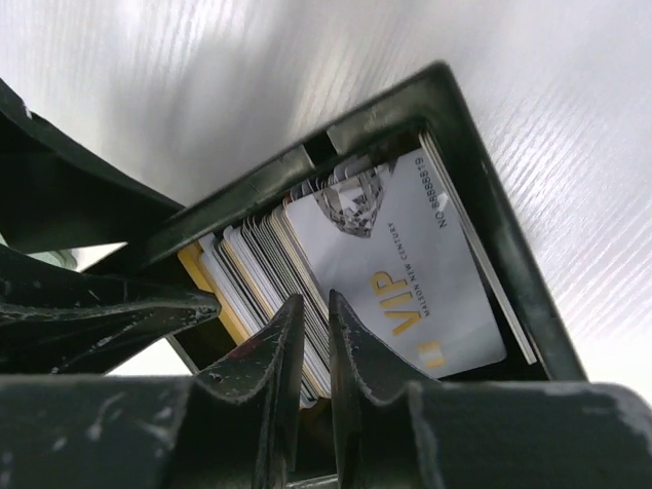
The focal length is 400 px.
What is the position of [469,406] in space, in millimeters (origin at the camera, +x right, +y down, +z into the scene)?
(12, 13, 33)

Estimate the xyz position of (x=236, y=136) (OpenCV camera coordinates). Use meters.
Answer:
(-0.042, -0.051, 0.190)

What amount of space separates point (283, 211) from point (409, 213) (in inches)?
1.72

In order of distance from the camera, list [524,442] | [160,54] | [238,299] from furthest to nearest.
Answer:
1. [160,54]
2. [238,299]
3. [524,442]

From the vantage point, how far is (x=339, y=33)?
16.1 centimetres

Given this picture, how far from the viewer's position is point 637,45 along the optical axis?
137mm

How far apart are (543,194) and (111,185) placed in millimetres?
176

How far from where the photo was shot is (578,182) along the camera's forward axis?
15.9 cm

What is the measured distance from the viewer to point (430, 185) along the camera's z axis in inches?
4.83

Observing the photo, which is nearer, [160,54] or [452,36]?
[452,36]

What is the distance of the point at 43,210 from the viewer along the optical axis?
0.512ft

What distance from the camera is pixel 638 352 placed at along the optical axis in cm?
18.0

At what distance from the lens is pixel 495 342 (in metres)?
0.130

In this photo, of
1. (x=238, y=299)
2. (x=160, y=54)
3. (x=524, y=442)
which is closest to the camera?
(x=524, y=442)

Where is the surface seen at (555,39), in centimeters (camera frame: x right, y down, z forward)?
(8.2, -7.3, 14.3)

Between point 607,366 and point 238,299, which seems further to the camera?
point 607,366

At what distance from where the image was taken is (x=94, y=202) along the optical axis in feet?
0.541

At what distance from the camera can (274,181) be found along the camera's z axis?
115mm

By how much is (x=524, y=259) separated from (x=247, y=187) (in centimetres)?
7.9

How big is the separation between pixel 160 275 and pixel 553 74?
16.3cm

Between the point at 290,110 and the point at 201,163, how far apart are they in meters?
0.055

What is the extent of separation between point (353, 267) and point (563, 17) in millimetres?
114

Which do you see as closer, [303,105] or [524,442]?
[524,442]
